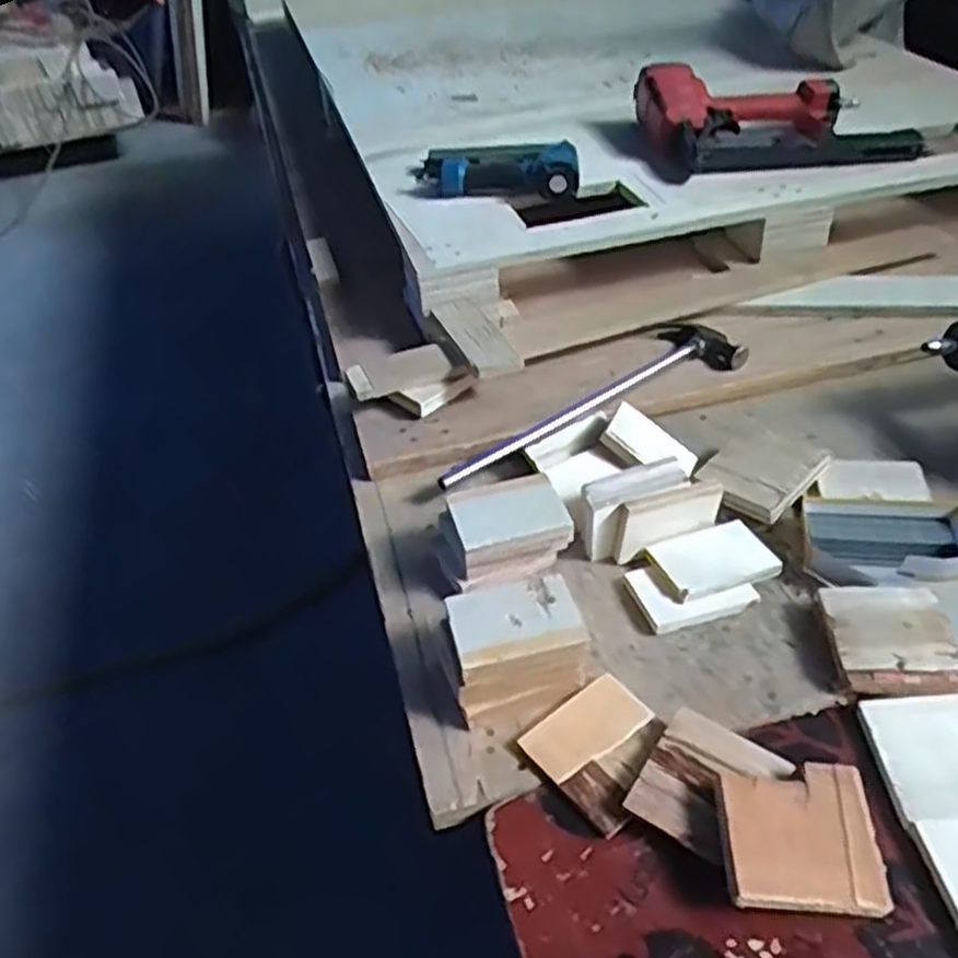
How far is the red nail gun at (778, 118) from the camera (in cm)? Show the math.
Edges: (643, 128), (916, 130)
Actual size ≈ 34.2 cm
Size in pixels = √((916 - 643)² + (130 - 128)²) = 273 px
Focal length ≈ 860 px
Distance from the camera = focal length · actual size / size in pixels = 860 · 34.2 / 273 = 107.7 cm
